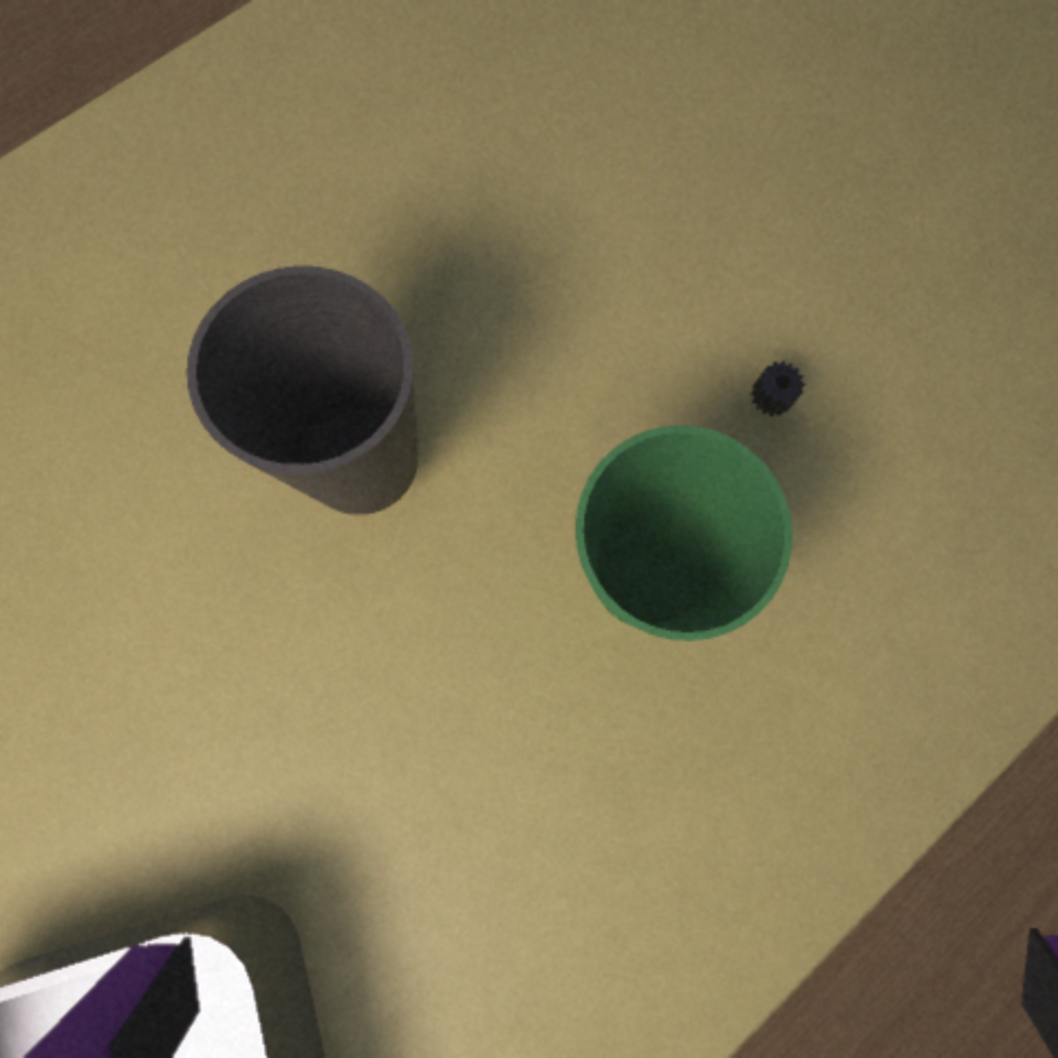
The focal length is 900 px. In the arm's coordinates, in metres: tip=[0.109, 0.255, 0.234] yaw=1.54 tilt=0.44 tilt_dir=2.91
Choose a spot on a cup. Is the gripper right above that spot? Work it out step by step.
Cup: at (684, 532)
Going straight down, the gripper lands at: (544, 774)
Offset right in the picture ~ 0.062 m
Offset up in the picture ~ 0.106 m
Picture right, in the arm's axes = (cos(yaw), sin(yaw)) = (cos(1.54), sin(1.54)) = (0.031, 1.000)
Picture up, in the arm's axes = (-sin(yaw), cos(yaw)) = (-1.000, 0.031)
Move = offset right * picture right + offset up * picture up = 0.062 * (0.031, 1.000) + 0.106 * (-1.000, 0.031) = (-0.104, 0.065) m
Target = tip + move = (0.109, 0.255) + (-0.104, 0.065) = (0.005, 0.320) m
Distance to move = sqrt((-0.104)**2 + 0.065**2) = 0.123 m
Lined up (within 0.02 m)? 0.123 >= 0.02, so no
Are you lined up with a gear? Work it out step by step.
Gear: at (776, 389)
Going straight down, the gripper lands at: (544, 774)
Offset right in the picture ~ 0.104 m
Offset up in the picture ~ 0.170 m
Picture right, in the arm's axes = (cos(yaw), sin(yaw)) = (cos(1.54), sin(1.54)) = (0.031, 1.000)
Picture up, in the arm's axes = (-sin(yaw), cos(yaw)) = (-1.000, 0.031)
Move = offset right * picture right + offset up * picture up = 0.104 * (0.031, 1.000) + 0.170 * (-1.000, 0.031) = (-0.167, 0.109) m
Target = tip + move = (0.109, 0.255) + (-0.167, 0.109) = (-0.058, 0.364) m
Distance to move = sqrt((-0.167)**2 + 0.109**2) = 0.199 m
Lined up (within 0.02 m)? 0.199 >= 0.02, so no
